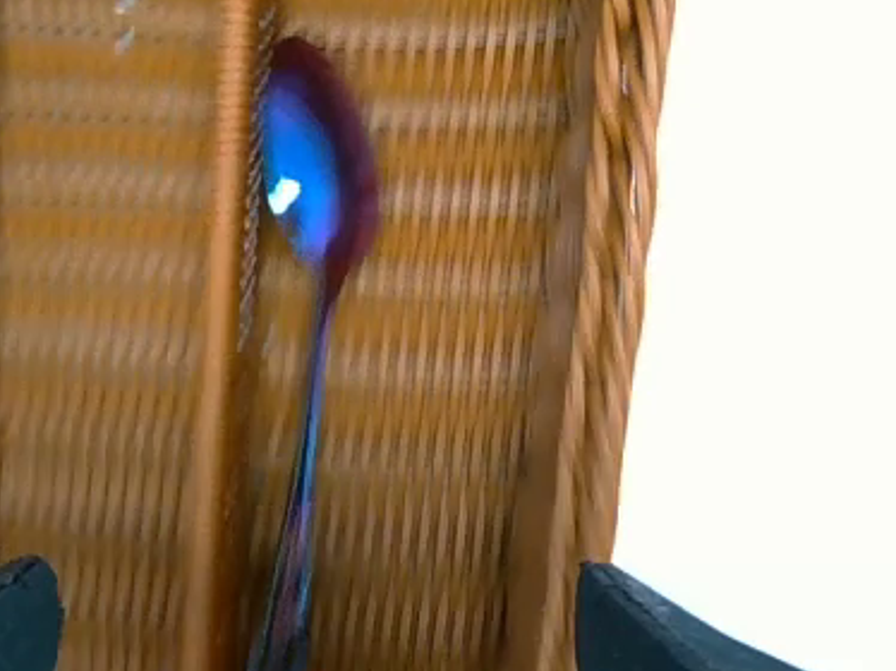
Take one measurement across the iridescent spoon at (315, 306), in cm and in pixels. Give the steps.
Real size ≈ 18.6 cm
Endpoints: (308, 658), (321, 54)
Apparent size = √((321 − 308)² + (658 − 54)²) = 604 px
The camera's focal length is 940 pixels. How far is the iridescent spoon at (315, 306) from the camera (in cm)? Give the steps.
Distance from the camera = focal length × real size / apparent size = 940 × 18.6 / 604 = 28.9 cm
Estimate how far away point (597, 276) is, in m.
0.237
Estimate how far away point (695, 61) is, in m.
0.284
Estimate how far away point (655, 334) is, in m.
0.297
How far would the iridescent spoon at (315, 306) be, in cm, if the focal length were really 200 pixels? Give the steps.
Distance from the camera = focal length × real size / apparent size = 200 × 18.6 / 604 = 6.2 cm
